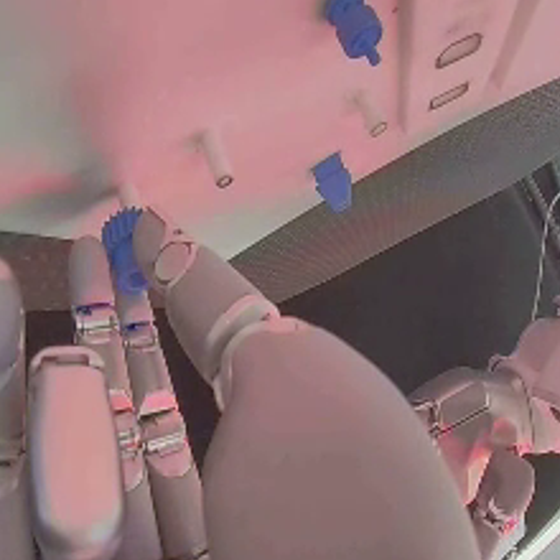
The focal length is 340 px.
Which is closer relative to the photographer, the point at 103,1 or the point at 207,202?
the point at 103,1

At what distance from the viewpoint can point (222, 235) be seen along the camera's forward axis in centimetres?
24.3

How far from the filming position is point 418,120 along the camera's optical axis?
0.191 meters

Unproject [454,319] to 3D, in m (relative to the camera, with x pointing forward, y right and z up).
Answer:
(0.667, 0.361, -0.054)

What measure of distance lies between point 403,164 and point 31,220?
264mm

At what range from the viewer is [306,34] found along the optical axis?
0.371ft

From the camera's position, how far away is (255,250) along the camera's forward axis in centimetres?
31.4

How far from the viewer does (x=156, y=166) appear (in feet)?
0.454

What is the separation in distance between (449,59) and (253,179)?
113 mm

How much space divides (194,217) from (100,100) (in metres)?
0.105

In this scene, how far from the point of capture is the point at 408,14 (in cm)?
11.2

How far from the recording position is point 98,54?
0.262 ft

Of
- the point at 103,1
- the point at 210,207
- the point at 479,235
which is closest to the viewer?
the point at 103,1

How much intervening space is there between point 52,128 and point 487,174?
1.609ft

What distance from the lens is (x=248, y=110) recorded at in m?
0.137

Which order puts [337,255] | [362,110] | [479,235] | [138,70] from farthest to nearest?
[479,235], [337,255], [362,110], [138,70]

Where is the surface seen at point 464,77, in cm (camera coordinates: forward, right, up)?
(16.1, 9.7, 8.7)

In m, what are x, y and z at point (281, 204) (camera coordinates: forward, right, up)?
(0.246, 0.001, 0.043)

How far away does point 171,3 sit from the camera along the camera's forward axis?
80mm

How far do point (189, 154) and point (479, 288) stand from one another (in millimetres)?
685

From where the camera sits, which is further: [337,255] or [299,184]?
[337,255]

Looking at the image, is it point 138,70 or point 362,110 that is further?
point 362,110

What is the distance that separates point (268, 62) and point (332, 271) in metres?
0.496
